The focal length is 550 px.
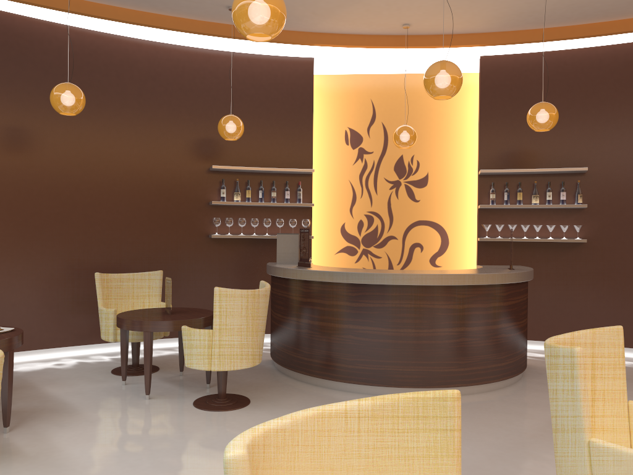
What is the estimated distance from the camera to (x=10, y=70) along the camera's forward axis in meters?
5.96

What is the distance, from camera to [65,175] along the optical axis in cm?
630

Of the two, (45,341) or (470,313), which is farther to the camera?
(45,341)

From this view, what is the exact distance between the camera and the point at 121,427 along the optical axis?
13.2 ft

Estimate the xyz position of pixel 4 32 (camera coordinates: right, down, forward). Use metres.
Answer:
(-3.37, -2.21, 5.92)

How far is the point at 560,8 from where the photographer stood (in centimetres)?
617

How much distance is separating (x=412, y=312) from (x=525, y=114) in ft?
12.1

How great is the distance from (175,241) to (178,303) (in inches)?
31.2

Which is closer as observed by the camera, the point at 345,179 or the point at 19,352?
the point at 19,352

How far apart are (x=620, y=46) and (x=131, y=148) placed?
608 cm

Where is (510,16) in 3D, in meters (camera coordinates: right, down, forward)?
(2.26, -2.58, 6.39)

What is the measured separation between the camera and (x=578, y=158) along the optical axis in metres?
6.87

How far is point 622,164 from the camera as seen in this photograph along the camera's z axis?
6670 mm

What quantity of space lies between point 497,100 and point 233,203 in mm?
3669

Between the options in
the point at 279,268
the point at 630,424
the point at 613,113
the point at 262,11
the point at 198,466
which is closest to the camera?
the point at 630,424

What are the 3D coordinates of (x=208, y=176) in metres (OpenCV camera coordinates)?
(-1.39, -0.79, 7.07)

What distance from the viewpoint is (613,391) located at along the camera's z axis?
100 inches

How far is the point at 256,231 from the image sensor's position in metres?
7.25

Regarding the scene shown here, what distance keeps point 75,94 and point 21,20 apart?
6.28 feet

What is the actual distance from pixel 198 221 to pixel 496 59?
441 cm

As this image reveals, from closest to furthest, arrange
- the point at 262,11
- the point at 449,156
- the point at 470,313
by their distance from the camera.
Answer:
1. the point at 262,11
2. the point at 470,313
3. the point at 449,156

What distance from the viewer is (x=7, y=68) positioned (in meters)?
5.94
